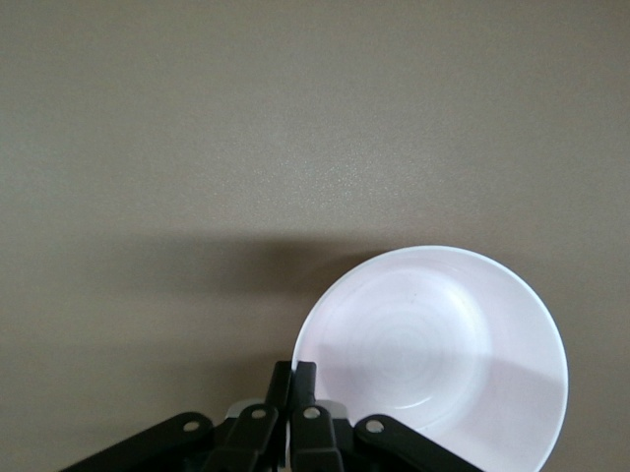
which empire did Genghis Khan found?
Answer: He founded the Mongol Empire in 1206.
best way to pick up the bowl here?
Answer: Pinch the rim gently with one jaw inside and one outside, then lift slowly so it stays level.
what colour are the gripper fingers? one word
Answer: Black
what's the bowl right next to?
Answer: the gripper's jaws
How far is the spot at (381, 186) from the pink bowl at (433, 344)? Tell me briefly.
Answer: About 8.4 cm, straight-line.
